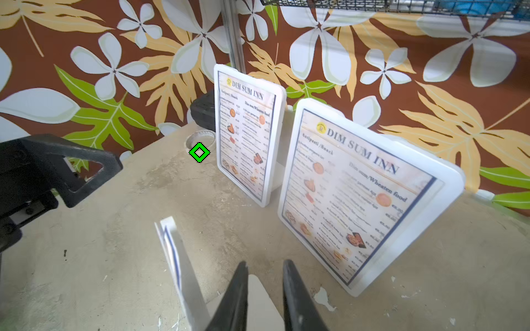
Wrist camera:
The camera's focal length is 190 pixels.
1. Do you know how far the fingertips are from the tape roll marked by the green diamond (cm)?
approx. 44.2 centimetres
